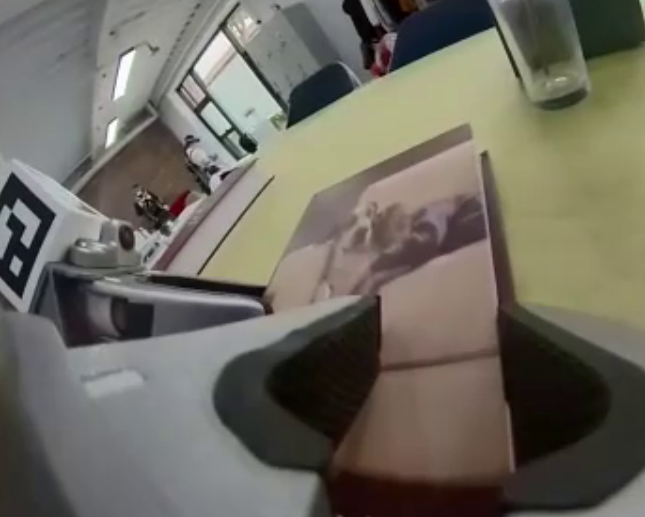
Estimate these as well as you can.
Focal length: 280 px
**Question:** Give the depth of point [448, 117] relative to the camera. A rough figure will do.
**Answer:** The camera is 26cm from point [448, 117].

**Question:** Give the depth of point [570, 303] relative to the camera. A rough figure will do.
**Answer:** The camera is 10cm from point [570, 303].

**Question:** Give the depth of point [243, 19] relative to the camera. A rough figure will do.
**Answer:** The camera is 347cm from point [243, 19].

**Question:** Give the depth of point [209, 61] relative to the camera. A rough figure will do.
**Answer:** The camera is 445cm from point [209, 61].

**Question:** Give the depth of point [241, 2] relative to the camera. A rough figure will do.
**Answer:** The camera is 302cm from point [241, 2].

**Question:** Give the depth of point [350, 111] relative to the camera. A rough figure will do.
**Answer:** The camera is 55cm from point [350, 111].

